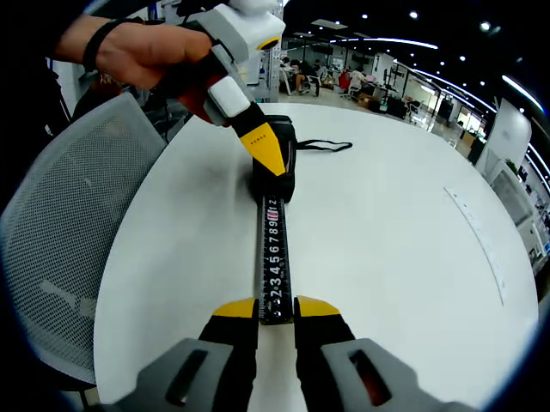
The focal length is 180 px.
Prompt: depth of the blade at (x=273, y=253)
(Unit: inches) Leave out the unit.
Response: 5.5

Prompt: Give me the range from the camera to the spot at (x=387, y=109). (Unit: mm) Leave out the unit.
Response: 3335

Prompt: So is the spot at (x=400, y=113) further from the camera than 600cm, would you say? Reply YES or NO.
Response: NO

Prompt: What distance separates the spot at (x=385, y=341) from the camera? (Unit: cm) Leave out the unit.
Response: 10.7

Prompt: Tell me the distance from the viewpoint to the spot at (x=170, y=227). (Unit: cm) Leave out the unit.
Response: 17.8

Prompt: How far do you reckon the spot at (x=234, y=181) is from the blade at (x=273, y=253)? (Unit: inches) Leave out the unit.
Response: 5.2

